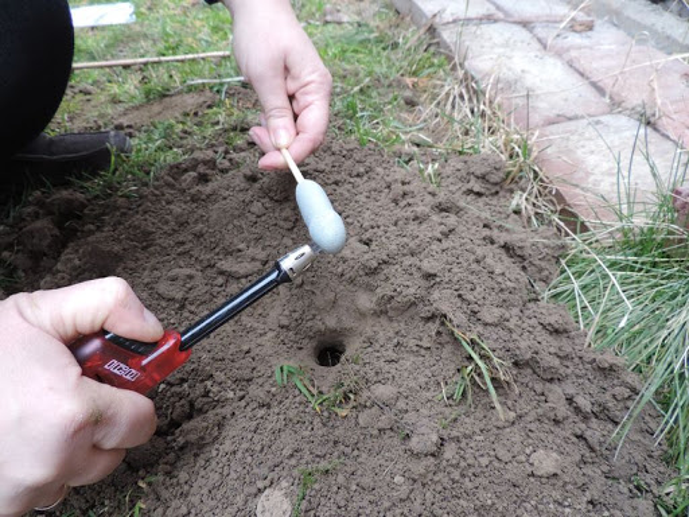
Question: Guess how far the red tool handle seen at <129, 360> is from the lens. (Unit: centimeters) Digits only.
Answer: 38.6

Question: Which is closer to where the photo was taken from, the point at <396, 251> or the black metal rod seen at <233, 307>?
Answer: black metal rod seen at <233, 307>

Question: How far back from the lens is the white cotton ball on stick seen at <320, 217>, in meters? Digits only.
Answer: 0.413

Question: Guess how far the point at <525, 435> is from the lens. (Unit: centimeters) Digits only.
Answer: 41.9

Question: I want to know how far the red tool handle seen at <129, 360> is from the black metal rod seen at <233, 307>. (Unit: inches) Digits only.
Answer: 2.3

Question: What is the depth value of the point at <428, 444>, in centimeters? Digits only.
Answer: 41.0

